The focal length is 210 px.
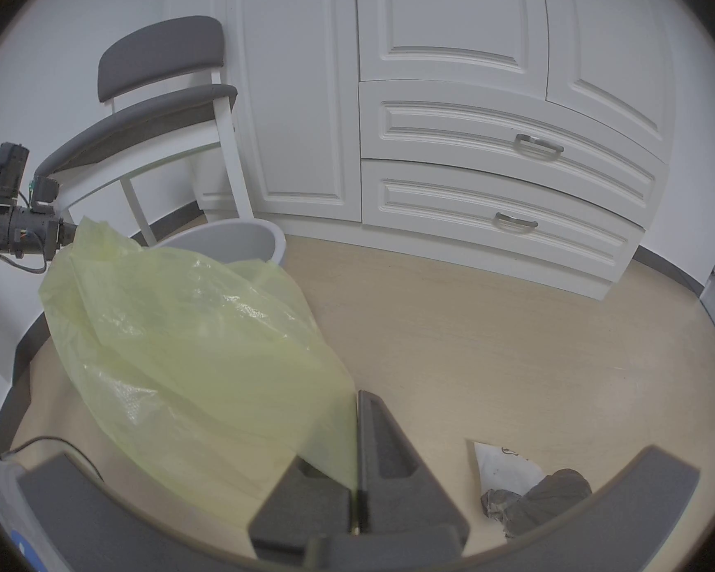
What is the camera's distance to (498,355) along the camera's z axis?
1.154ft

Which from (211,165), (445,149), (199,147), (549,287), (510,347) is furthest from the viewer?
(211,165)

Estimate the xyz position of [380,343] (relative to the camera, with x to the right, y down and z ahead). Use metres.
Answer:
(0.044, 0.106, 0.389)

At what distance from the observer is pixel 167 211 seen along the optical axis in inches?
31.85

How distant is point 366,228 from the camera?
0.61 metres

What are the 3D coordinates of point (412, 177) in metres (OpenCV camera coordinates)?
(0.131, -0.258, 0.469)

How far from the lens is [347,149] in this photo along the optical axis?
477 millimetres

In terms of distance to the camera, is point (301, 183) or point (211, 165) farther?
point (211, 165)

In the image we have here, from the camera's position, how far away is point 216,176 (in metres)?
0.66

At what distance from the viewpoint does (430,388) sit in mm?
317

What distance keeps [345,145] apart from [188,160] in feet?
2.31

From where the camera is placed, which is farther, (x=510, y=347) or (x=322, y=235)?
(x=322, y=235)

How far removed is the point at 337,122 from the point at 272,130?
0.21 metres

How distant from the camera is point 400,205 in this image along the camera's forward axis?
0.53m

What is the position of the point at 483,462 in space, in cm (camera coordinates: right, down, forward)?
(16.2, 22.4, 19.8)

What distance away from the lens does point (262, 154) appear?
55.6 centimetres

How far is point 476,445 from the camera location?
0.23 metres

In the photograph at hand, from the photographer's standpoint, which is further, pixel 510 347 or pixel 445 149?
pixel 445 149

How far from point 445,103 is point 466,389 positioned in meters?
0.54

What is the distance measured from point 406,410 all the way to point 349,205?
1.672ft

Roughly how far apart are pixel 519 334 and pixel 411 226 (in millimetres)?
369

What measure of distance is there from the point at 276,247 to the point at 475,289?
48.3 centimetres

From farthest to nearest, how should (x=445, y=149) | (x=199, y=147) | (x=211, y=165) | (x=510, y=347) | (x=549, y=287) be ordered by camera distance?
(x=211, y=165)
(x=549, y=287)
(x=445, y=149)
(x=510, y=347)
(x=199, y=147)
